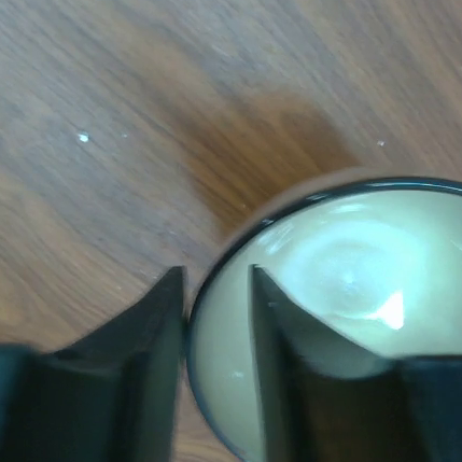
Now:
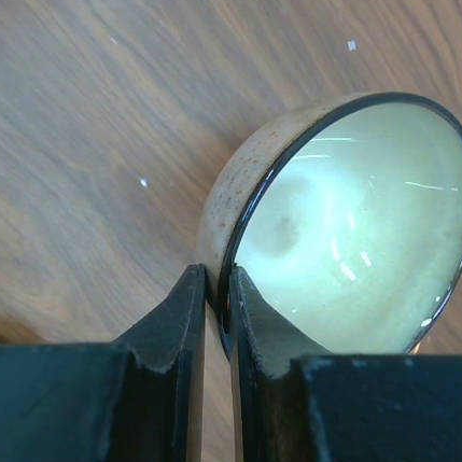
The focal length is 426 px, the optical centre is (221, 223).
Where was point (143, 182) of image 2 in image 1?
[84, 138]
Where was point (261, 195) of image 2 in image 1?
moved
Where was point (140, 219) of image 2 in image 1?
[88, 190]
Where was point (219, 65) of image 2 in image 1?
out of view
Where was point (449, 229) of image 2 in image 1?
out of view
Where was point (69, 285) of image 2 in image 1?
[11, 283]
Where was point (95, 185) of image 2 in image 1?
[14, 149]
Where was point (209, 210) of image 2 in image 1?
moved
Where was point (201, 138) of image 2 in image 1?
[161, 61]
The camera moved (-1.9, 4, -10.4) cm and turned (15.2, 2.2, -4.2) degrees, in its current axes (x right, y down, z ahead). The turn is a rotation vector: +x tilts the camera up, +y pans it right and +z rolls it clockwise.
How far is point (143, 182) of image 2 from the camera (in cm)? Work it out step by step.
Match in image 1: (84, 138)
Lens distortion: small
With the camera's turn undone = (84, 138) rotated by (-15.2, -2.2, 4.2) degrees = (71, 241)
Parallax in x = 71 - 143 = -72 px
Pixels from centre = 71 - 221 = -150 px
Depth = (focal length × move right - pixels from centre × move ahead) / parallax = (426 × (-1.9) - (-150) × (-10.4)) / (-72) = (-809.4 - 1560) / (-72) = -2369.4 / (-72) = 32.9 cm
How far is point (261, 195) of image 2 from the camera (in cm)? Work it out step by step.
Match in image 1: it moved, so can't triangulate
Depth ≈ 12.8 cm
